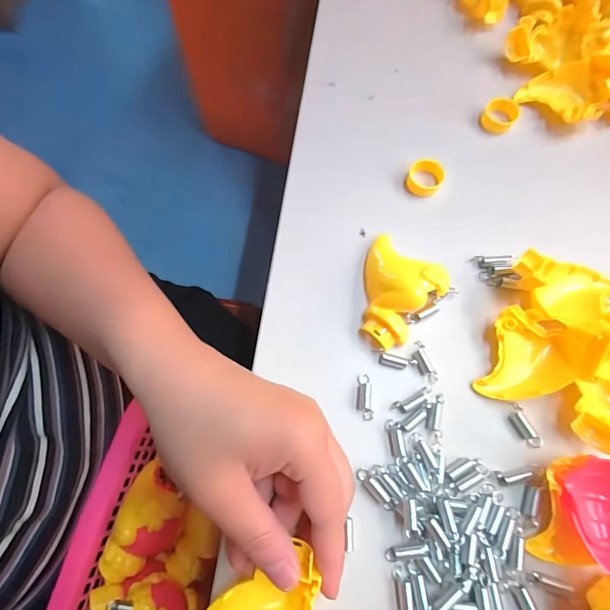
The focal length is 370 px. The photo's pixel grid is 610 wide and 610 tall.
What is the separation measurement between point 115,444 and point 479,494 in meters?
0.276

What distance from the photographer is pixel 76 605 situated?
265mm

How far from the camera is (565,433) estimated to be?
8.84 inches

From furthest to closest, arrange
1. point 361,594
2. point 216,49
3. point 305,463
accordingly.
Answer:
point 216,49, point 361,594, point 305,463

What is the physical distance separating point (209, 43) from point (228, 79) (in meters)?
0.106

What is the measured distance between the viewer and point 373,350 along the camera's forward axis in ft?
0.797

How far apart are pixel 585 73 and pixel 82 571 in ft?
1.756

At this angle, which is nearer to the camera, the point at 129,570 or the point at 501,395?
the point at 501,395

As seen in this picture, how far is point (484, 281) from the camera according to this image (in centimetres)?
25.8

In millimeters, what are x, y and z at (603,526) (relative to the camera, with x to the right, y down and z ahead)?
(157, 117, 196)

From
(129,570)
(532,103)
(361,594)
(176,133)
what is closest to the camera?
(361,594)

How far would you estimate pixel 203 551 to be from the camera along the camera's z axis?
26.9 centimetres

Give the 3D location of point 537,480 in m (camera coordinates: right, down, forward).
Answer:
(0.134, 0.102, 0.215)

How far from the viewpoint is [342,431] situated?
0.755 feet

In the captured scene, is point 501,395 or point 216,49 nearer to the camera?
point 501,395

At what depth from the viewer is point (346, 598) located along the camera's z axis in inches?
7.92

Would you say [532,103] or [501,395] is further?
[532,103]

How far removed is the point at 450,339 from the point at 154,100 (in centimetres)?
153.6

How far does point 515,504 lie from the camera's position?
21.2 cm

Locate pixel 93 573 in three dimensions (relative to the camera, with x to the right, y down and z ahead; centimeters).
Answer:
(-16.1, 20.5, 27.4)

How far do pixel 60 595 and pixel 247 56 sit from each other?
95.0 centimetres

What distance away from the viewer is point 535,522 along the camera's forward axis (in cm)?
20.5

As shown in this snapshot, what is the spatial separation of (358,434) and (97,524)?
0.224 m
